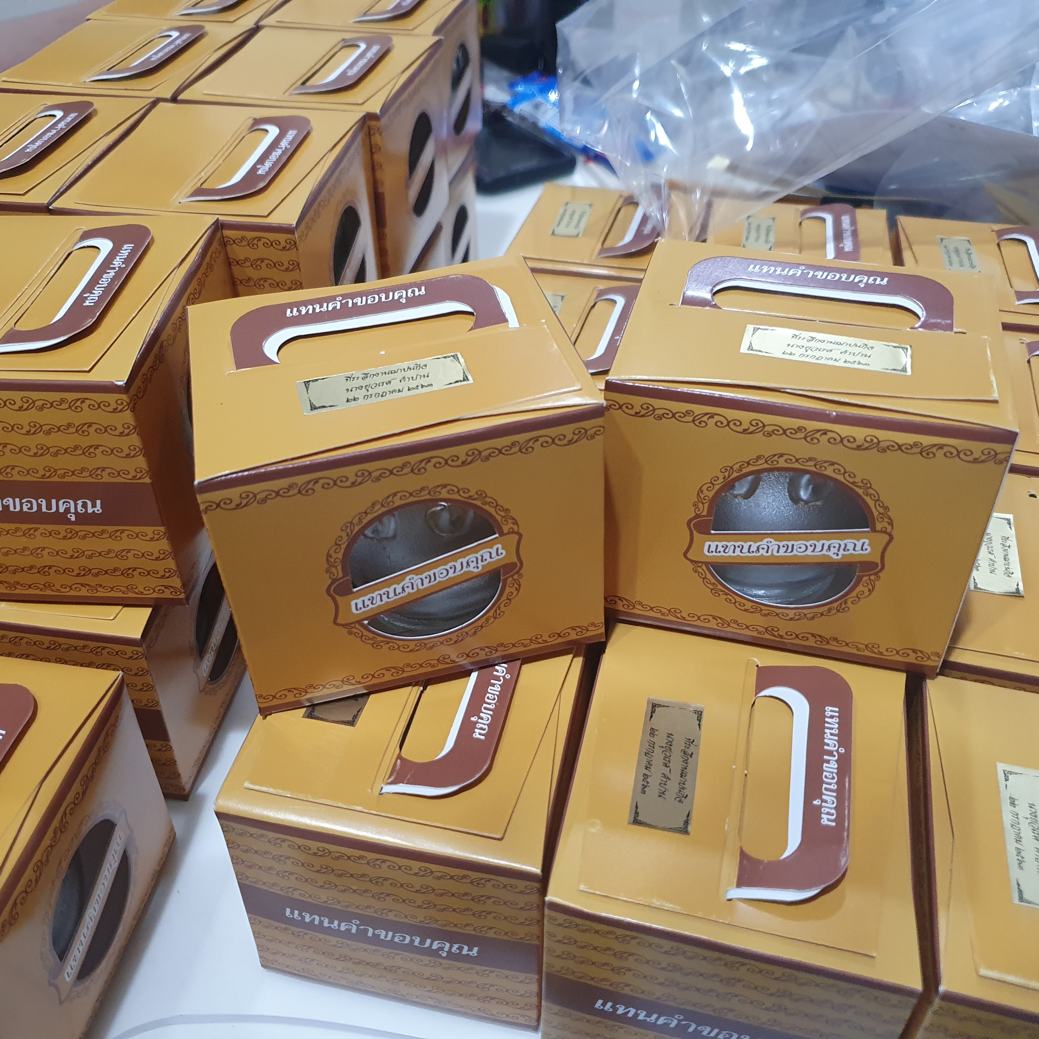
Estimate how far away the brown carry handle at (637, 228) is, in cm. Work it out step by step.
Edge pixels: (630, 194), (602, 258)
Actual size ≈ 3.9 cm
Apparent size = √((630 - 602)² + (258 - 194)²) = 70 px
Focal length ≈ 1040 px
Distance from the camera = focal length × actual size / apparent size = 1040 × 3.9 / 70 = 57.9 cm
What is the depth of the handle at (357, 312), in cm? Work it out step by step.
Edge pixels: (230, 339), (509, 296)
Actual size ≈ 9.5 cm
Apparent size = √((509 - 230)² + (339 - 296)²) = 282 px
Distance from the camera = focal length × actual size / apparent size = 1040 × 9.5 / 282 = 35.0 cm
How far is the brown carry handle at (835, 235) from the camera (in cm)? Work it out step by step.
Edge pixels: (800, 219), (857, 219)
Actual size ≈ 3.0 cm
Apparent size = 857 - 800 = 57 px
Distance from the camera = focal length × actual size / apparent size = 1040 × 3.0 / 57 = 54.7 cm
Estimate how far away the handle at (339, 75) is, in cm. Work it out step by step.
Edge pixels: (291, 92), (390, 36)
Actual size ≈ 5.9 cm
Apparent size = √((390 - 291)² + (92 - 36)²) = 114 px
Distance from the camera = focal length × actual size / apparent size = 1040 × 5.9 / 114 = 53.8 cm
